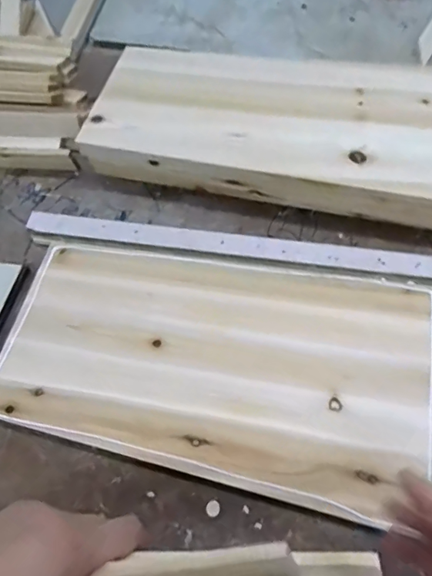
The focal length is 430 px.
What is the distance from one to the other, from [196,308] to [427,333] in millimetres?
234

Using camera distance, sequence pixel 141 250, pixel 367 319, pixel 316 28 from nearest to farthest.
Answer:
pixel 367 319, pixel 141 250, pixel 316 28

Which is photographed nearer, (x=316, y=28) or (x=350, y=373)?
(x=350, y=373)

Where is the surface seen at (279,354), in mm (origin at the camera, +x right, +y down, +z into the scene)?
(63, 66, 424)

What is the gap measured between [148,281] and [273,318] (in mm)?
139

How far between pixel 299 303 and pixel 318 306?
0.020 meters

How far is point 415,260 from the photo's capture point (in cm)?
45.2

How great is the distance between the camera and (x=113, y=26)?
0.677 m

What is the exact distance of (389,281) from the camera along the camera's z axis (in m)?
0.449

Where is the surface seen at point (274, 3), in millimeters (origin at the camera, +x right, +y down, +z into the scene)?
(90, -430, 663)

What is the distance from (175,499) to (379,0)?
0.741 m

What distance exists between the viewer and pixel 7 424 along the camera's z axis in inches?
16.57

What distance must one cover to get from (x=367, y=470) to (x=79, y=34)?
0.698m

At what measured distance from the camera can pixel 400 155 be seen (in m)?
0.474

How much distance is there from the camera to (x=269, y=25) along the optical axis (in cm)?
65.3

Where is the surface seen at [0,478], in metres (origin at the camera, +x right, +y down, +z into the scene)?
(-0.196, 0.175, 0.402)

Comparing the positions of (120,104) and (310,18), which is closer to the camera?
(120,104)

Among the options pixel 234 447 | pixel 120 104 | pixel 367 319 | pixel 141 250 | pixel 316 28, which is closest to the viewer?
pixel 234 447

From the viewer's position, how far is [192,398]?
41.3 cm

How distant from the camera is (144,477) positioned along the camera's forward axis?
0.392m

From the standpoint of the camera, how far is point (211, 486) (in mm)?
383

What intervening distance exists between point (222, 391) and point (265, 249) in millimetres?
161

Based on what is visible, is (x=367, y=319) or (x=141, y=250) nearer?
(x=367, y=319)
